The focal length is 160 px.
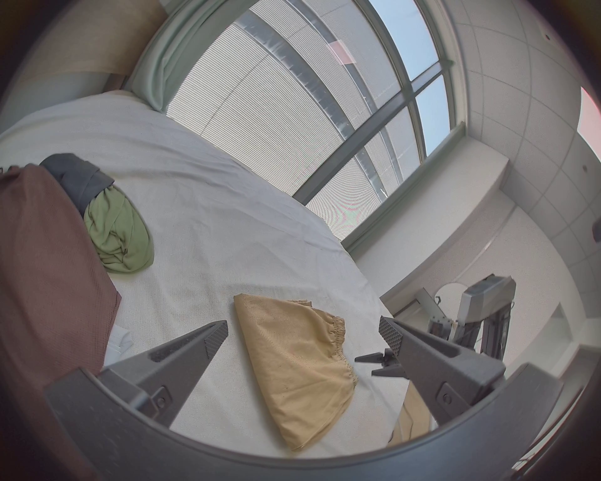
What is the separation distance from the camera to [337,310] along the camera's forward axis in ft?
1.651

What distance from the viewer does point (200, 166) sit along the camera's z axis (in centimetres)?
51.5

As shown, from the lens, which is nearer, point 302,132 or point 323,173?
point 302,132

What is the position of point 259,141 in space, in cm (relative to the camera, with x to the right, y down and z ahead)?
(-29.8, -72.9, 105.4)

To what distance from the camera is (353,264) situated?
1.256 metres

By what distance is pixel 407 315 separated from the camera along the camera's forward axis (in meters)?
2.056

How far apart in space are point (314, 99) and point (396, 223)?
1.696 meters

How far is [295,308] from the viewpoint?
317 mm

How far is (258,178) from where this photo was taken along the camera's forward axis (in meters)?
1.042

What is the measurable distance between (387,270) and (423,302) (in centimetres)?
82.1

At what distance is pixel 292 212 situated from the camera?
100.3cm

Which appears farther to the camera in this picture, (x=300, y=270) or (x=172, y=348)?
(x=300, y=270)

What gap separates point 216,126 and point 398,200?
2089 millimetres

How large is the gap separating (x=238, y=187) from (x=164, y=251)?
50.4 cm

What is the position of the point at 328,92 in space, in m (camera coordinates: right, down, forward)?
(0.216, -1.154, 0.976)

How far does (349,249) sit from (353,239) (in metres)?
0.164

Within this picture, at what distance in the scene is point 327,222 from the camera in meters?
1.872

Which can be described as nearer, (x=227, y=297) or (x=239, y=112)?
(x=227, y=297)

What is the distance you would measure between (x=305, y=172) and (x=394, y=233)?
4.494 feet

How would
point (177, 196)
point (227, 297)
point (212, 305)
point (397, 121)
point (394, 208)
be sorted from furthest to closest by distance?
point (394, 208), point (397, 121), point (177, 196), point (227, 297), point (212, 305)

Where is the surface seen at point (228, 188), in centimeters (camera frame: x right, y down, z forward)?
(-27.6, -20.2, 57.7)

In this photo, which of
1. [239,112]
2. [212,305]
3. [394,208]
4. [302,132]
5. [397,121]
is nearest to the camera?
[212,305]

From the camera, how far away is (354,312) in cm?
58.6
